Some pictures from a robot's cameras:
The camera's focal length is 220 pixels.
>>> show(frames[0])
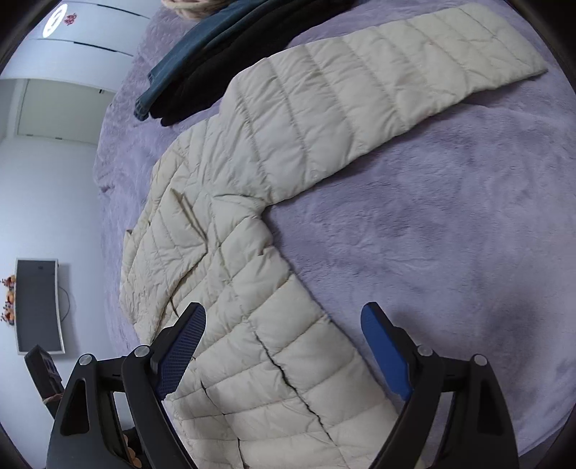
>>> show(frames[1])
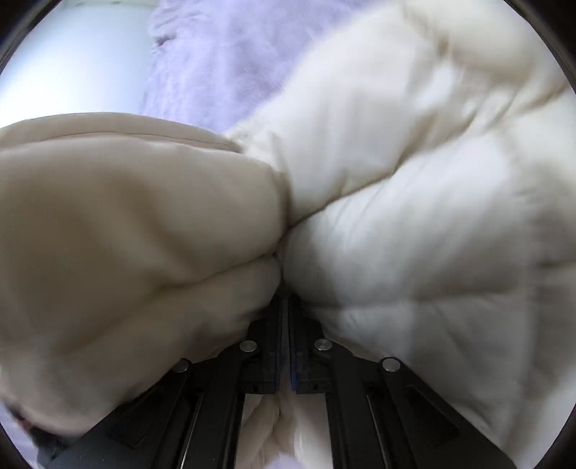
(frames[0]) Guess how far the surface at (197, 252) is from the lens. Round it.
Roughly 25 centimeters.
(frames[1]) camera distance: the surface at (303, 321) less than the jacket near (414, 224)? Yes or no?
No.
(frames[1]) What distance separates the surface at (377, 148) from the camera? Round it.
Roughly 8 centimeters.
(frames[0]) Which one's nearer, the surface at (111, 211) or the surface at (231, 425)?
The surface at (231, 425).
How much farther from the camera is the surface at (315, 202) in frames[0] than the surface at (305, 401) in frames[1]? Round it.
9 centimeters.
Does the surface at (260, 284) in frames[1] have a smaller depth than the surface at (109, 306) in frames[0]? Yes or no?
Yes.
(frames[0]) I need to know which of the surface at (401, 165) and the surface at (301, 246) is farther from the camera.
The surface at (301, 246).
